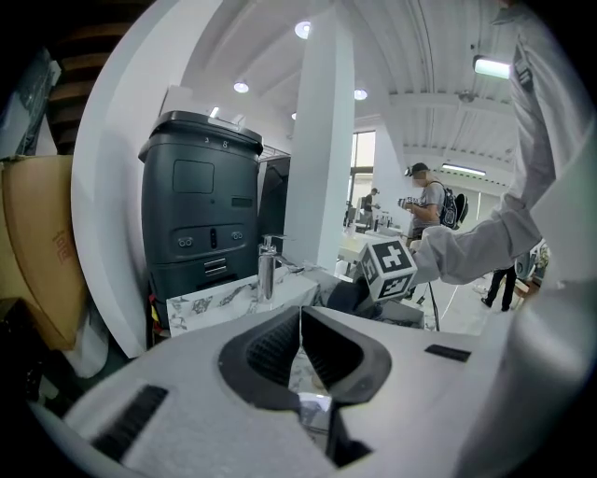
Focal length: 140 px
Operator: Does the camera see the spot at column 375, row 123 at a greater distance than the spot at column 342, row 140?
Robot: yes
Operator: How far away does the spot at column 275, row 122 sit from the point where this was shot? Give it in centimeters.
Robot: 470.9 centimeters
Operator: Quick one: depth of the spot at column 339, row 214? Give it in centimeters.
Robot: 66.0 centimeters
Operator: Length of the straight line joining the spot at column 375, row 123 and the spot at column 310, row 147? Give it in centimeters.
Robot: 582.8 centimeters
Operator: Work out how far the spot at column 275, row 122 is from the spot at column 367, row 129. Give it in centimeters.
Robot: 358.3 centimeters
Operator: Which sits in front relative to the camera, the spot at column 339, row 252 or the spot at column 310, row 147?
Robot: the spot at column 310, row 147
